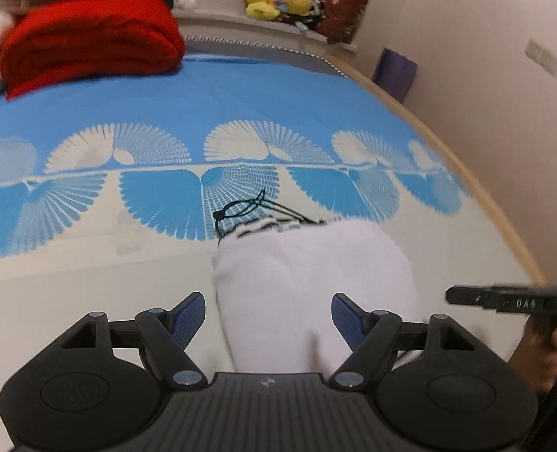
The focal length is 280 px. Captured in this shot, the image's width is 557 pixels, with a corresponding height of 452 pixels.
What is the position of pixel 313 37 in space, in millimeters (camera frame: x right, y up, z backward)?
(187, 997, -1195)

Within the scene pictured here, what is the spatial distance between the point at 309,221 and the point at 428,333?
1.128 ft

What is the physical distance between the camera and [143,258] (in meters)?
0.30

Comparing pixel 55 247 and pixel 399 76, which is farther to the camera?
pixel 399 76

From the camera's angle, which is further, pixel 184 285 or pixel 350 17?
pixel 350 17

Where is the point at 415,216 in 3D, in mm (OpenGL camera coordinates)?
(289, 21, -531)

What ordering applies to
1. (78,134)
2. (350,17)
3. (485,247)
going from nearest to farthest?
(78,134), (485,247), (350,17)

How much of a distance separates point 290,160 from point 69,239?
0.41 m

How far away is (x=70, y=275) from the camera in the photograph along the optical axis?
9.87 inches

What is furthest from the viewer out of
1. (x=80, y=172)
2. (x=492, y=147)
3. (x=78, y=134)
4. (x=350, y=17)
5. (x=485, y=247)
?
(x=350, y=17)

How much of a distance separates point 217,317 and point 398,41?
5.536ft

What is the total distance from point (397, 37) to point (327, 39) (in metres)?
0.44

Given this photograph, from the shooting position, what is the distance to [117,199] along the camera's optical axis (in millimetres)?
344

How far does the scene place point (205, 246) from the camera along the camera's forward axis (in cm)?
34.1

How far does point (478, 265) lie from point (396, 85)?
1119 mm

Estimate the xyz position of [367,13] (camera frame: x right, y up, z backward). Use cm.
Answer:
(49.2, 116.3, -111.0)

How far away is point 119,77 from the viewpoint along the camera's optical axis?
614 mm

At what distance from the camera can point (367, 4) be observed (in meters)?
1.06

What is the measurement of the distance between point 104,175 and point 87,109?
0.897 feet

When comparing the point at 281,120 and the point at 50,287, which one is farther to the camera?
the point at 281,120

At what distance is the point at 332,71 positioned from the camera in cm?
116.2

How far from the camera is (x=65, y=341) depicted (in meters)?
0.06

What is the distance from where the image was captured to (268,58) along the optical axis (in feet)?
3.32
